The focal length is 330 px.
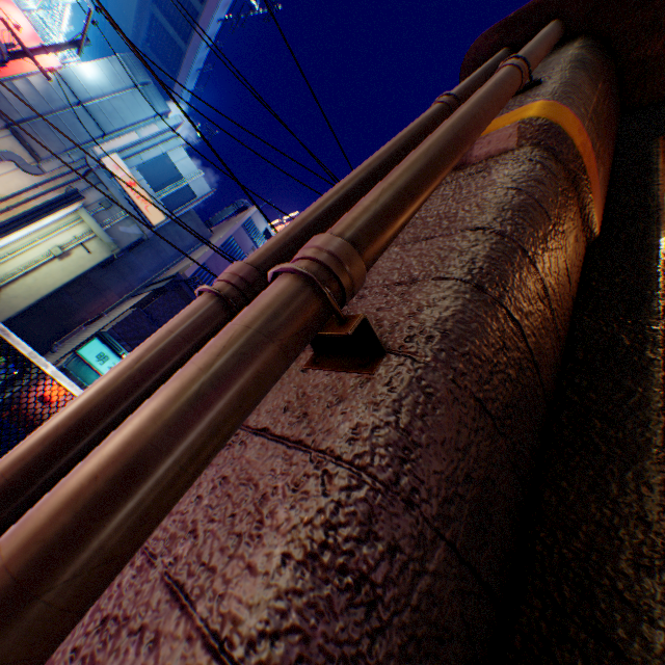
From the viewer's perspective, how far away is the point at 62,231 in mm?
12016

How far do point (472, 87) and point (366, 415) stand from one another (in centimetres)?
361

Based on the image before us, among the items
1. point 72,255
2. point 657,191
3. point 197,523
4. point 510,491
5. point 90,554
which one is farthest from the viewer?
point 72,255

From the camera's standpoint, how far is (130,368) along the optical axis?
3.67ft

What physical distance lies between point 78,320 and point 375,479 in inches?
693

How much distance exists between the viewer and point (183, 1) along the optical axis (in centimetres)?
2333

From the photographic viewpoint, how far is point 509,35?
13.0 ft

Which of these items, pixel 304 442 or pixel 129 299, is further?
pixel 129 299

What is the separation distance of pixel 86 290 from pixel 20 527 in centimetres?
1757

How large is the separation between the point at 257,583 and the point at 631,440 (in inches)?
55.5

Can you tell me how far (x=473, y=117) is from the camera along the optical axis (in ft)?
5.94

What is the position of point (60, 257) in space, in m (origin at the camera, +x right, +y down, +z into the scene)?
(-9.84, -2.73, 12.04)

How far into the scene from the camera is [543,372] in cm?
143

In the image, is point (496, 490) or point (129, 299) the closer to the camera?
point (496, 490)

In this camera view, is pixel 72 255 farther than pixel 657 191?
Yes

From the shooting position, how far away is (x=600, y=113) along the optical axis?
265 cm

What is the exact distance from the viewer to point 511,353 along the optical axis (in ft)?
3.92

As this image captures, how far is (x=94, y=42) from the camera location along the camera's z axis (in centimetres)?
3019

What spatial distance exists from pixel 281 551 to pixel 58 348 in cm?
1636

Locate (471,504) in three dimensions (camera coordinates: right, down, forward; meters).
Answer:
(0.38, 0.47, 0.91)

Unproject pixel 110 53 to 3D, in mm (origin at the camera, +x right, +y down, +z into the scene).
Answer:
(-18608, -23402, 27891)

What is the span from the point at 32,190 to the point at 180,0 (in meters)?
22.2

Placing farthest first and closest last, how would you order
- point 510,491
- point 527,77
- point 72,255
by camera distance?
point 72,255 → point 527,77 → point 510,491
